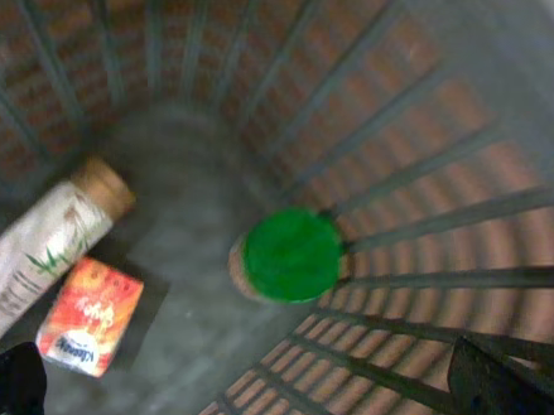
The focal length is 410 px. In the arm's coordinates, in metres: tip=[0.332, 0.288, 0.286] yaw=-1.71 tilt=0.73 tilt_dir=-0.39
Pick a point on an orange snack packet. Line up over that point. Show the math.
Orange snack packet: pixel (81, 331)
Going straight down, the gripper lands at: (178, 332)
Error right in the picture: about -0.073 m
Error up in the picture: about 0.001 m
Picture right, in the arm's axes = (cos(yaw), sin(yaw)) = (cos(-1.71), sin(-1.71)) = (-0.139, -0.990)
Picture up, in the arm's axes = (-sin(yaw), cos(yaw)) = (0.990, -0.139)
Move = error right * picture right + error up * picture up = -0.073 * (-0.139, -0.990) + 0.001 * (0.990, -0.139) = (0.011, 0.072) m
Target = tip + move = (0.332, 0.288) + (0.011, 0.072) = (0.343, 0.360) m
Distance to move = sqrt(0.011^2 + 0.072^2) = 0.073 m
Lined up to begin with (within 0.02 m)? 0.073 >= 0.02, so no
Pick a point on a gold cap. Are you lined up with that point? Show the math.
Gold cap: pixel (95, 178)
Going straight down, the gripper lands at: (178, 332)
Error right in the picture: about -0.071 m
Error up in the picture: about 0.113 m
Picture right, in the arm's axes = (cos(yaw), sin(yaw)) = (cos(-1.71), sin(-1.71)) = (-0.139, -0.990)
Picture up, in the arm's axes = (-sin(yaw), cos(yaw)) = (0.990, -0.139)
Move = error right * picture right + error up * picture up = -0.071 * (-0.139, -0.990) + 0.113 * (0.990, -0.139) = (0.122, 0.055) m
Target = tip + move = (0.332, 0.288) + (0.122, 0.055) = (0.454, 0.343) m
Distance to move = sqrt(0.122^2 + 0.055^2) = 0.134 m
Lined up (within 0.02 m)? 0.134 >= 0.02, so no
